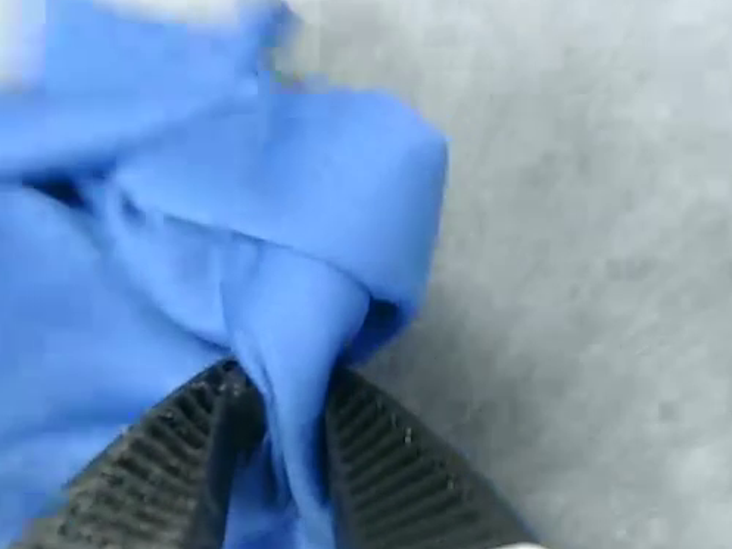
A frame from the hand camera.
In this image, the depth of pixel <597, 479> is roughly 21.1 cm.
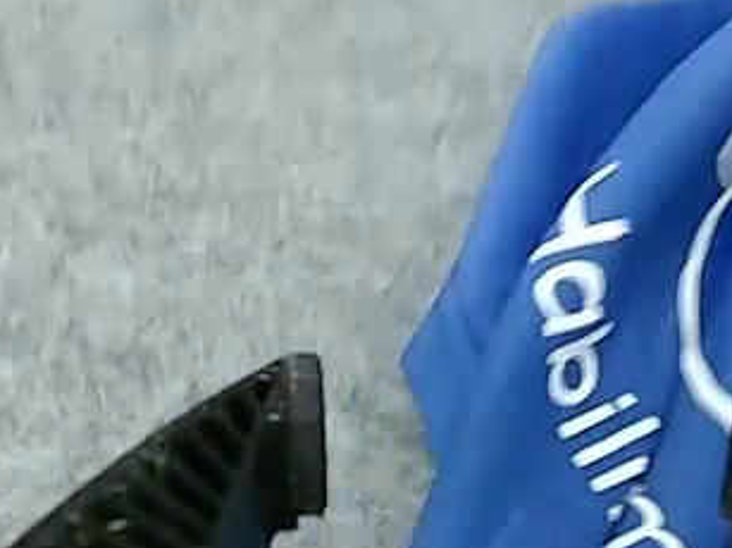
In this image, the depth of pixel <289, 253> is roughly 23.4 cm.
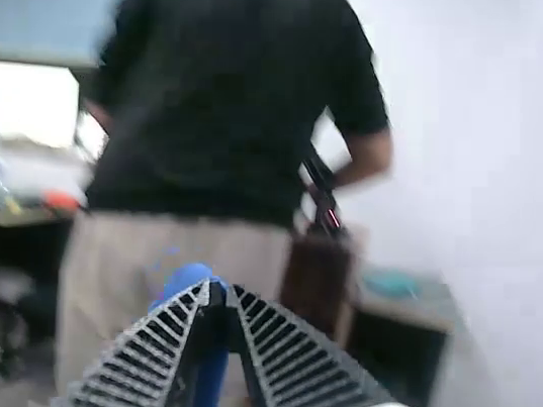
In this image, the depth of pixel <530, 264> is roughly 132.5 cm.
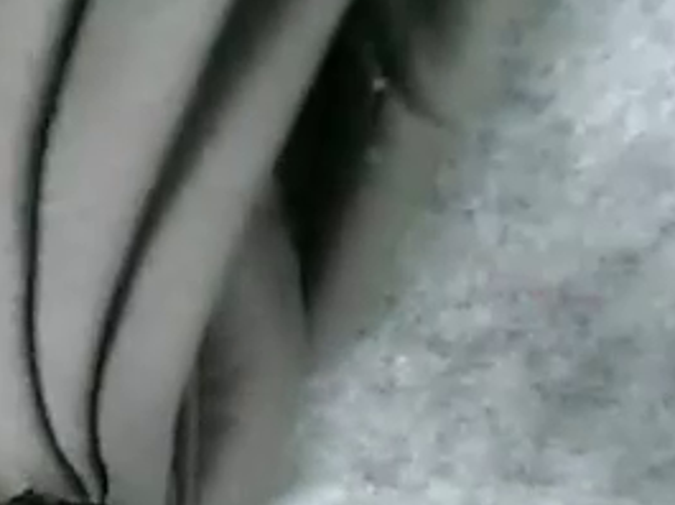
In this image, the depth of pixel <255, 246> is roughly 10.9 cm.
